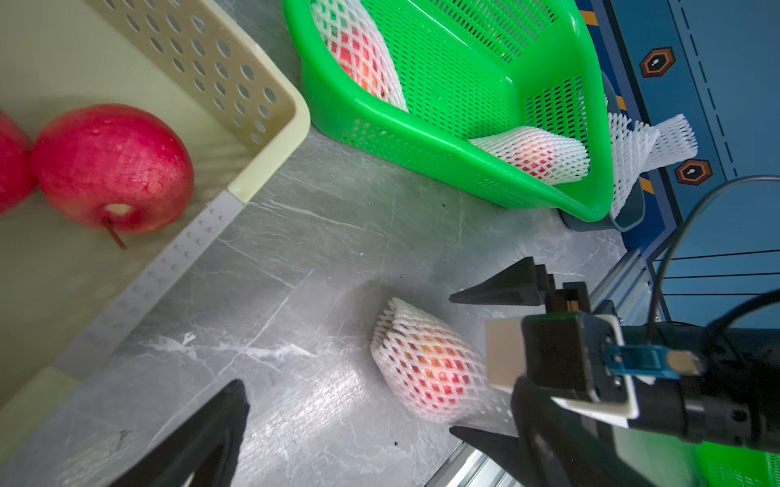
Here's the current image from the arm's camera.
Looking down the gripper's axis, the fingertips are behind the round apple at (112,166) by 6.0 centimeters.
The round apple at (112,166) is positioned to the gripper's left.
